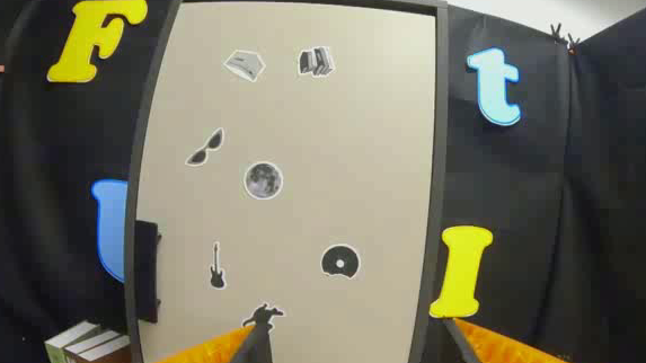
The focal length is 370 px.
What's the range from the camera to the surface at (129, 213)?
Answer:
Approximately 41.7cm.
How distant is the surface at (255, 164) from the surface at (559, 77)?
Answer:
Approximately 90.9cm.
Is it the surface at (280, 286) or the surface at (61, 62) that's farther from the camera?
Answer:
The surface at (61, 62).
